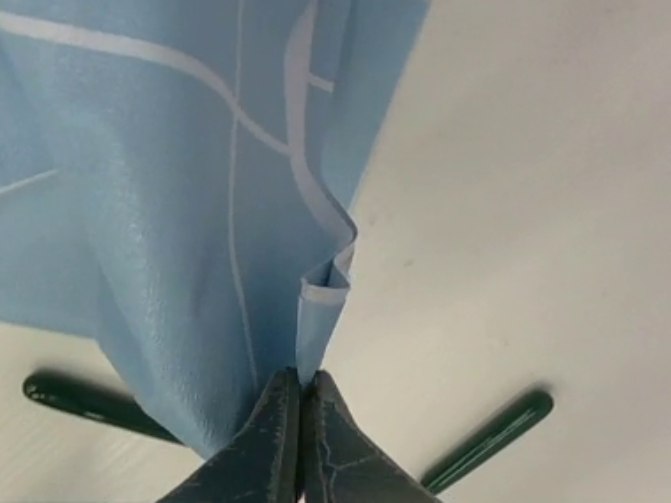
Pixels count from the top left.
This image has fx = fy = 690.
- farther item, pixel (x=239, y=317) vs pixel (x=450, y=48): Pixel (x=450, y=48).
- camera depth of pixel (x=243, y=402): 148mm.
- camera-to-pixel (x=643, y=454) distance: 365mm.
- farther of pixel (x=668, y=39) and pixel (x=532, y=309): Pixel (x=532, y=309).
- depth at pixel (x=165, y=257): 152mm.
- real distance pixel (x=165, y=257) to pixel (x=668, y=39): 194mm.
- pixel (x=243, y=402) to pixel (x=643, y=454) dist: 294mm.
